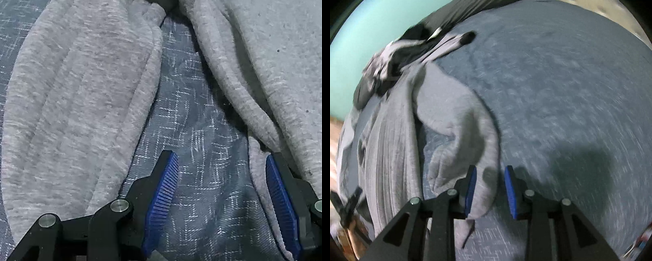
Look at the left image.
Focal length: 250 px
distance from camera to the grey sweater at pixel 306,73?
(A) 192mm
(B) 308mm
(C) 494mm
(A) 192mm

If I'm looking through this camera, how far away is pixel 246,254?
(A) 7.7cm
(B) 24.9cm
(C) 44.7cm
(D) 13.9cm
(D) 13.9cm

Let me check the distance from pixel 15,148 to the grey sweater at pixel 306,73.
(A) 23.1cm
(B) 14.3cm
(A) 23.1cm

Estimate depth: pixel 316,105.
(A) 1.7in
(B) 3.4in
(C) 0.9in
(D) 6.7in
(D) 6.7in

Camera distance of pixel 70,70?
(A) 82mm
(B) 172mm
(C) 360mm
(B) 172mm

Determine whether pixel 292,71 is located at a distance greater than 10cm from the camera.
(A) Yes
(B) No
(A) Yes

